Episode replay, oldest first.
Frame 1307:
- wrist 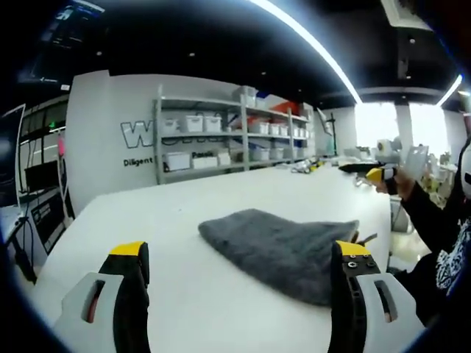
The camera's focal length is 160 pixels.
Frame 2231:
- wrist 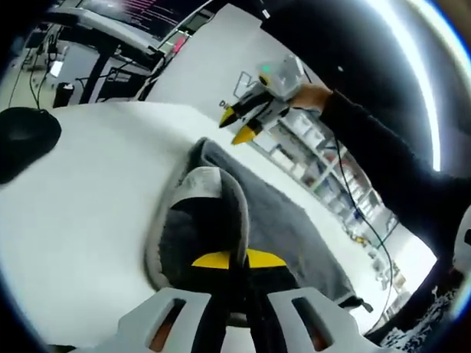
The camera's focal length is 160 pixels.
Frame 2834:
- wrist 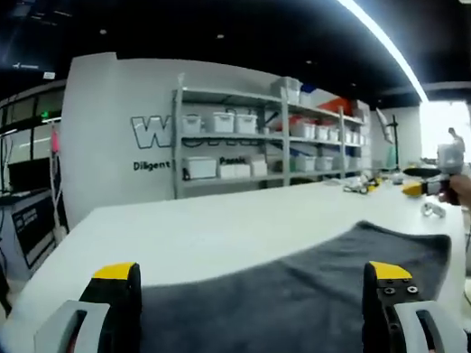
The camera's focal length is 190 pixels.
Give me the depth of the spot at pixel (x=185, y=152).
106.0 inches
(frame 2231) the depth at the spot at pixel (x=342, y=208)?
120.5 inches
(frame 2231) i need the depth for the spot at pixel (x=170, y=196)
5.6 inches
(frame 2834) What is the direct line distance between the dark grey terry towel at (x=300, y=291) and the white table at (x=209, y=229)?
14.9 inches
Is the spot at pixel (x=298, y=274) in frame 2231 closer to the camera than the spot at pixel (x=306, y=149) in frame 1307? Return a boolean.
true
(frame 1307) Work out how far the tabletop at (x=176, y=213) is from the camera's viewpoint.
19.5 inches
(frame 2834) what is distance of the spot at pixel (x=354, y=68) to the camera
108.8 inches
